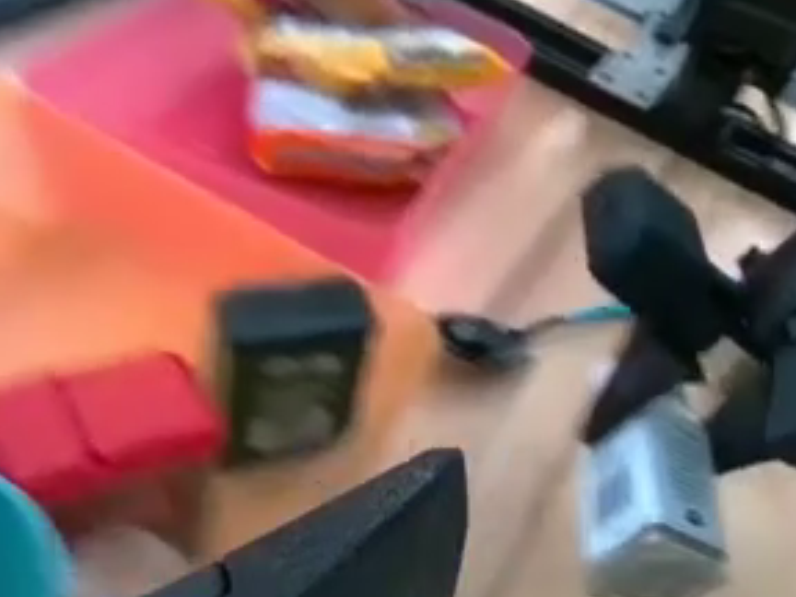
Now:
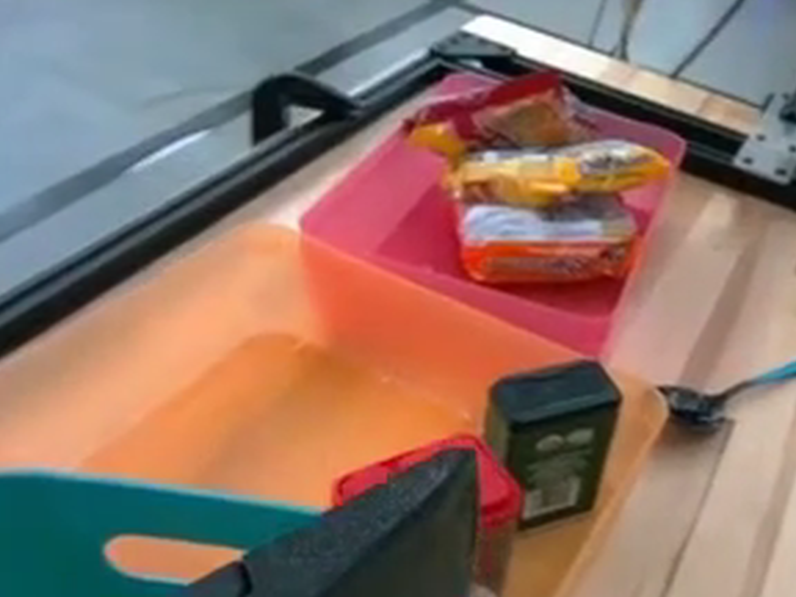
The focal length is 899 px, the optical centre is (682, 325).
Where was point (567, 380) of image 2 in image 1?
[314, 298]
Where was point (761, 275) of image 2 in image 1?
hidden
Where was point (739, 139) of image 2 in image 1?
[600, 52]
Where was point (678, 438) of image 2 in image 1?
[462, 373]
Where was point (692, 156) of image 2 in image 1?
[541, 62]
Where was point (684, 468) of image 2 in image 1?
[468, 407]
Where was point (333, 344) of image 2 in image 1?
[49, 222]
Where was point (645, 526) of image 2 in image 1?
hidden
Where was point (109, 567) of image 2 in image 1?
out of view
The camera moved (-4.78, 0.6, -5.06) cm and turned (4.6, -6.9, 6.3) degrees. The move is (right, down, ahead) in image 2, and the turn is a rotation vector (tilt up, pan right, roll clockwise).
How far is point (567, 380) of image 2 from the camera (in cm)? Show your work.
In image 1: (314, 298)
Lens distortion: small
Without the rotation = (314, 298) rotated by (-4.6, 6.9, -6.3) degrees = (437, 403)
Parallax in x = 437 - 567 = -130 px
Pixels from centre = 437 - 682 = -245 px
Depth = (focal length · move right - pixels from centre · move ahead) / parallax = (899 · (-4.78) - (-245) · (-5.06)) / (-130) = (-4297.22 - 1239.7) / (-130) = -5536.92 / (-130) = 42.6 cm
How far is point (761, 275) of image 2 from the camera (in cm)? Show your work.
In image 1: hidden, so can't triangulate
Depth ≈ 68.1 cm
